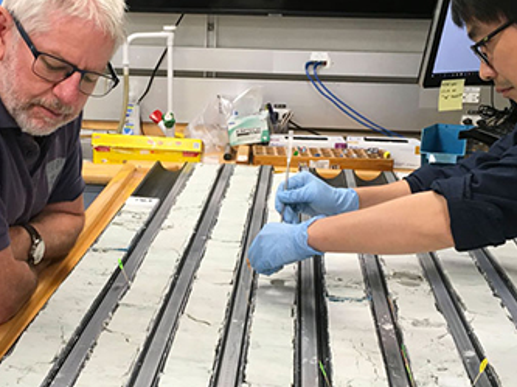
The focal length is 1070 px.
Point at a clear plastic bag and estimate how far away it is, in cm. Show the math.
Position in the image: (211, 125)
Opposite edges: (204, 149), (221, 95)
Size in pixels = sqrt((221 - 204)**2 + (149 - 95)**2) = 57 px
Actual size ~ 14.2 cm
Distance from the camera = focal length * actual size / size in pixels = 1070 * 14.2 / 57 = 266.6 cm
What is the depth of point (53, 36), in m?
1.476
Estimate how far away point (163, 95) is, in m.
2.825
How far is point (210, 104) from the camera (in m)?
2.723
